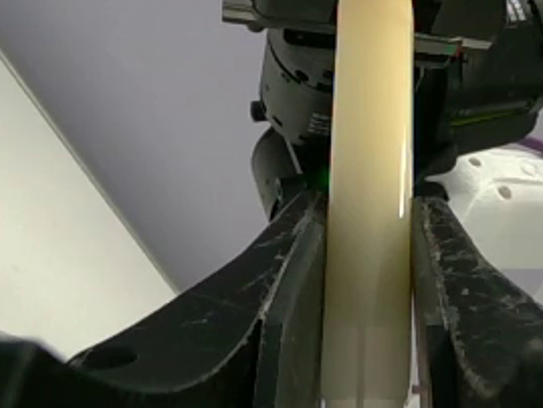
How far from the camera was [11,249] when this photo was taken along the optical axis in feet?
2.092

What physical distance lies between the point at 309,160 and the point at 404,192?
0.200 meters

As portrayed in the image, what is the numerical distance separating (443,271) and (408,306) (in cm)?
1.2

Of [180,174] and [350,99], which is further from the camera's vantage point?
[180,174]

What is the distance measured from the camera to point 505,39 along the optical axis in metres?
0.302

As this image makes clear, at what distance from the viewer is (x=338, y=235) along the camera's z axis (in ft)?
0.390

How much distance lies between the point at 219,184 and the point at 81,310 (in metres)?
0.230

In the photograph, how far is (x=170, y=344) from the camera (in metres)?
0.083

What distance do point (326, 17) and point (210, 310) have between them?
13.1 centimetres

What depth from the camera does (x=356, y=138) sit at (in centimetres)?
13.5

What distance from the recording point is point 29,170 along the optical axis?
2.378 ft

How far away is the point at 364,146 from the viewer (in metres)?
0.134

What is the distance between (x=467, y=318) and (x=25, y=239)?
0.614m

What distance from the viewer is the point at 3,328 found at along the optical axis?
0.581m

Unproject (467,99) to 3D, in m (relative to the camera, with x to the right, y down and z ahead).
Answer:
(0.079, -0.042, 0.311)

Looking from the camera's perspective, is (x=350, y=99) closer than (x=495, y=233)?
Yes

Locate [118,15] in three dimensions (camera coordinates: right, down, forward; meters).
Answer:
(-0.156, -0.196, 0.833)

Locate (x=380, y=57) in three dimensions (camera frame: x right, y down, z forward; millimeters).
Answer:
(19, -26, 138)

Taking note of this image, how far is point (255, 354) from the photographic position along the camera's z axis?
79 mm

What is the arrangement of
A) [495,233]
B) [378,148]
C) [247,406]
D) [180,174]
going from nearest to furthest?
1. [247,406]
2. [378,148]
3. [495,233]
4. [180,174]

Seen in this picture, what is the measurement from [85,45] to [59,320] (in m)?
0.327

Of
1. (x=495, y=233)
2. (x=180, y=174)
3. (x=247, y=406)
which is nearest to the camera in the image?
(x=247, y=406)
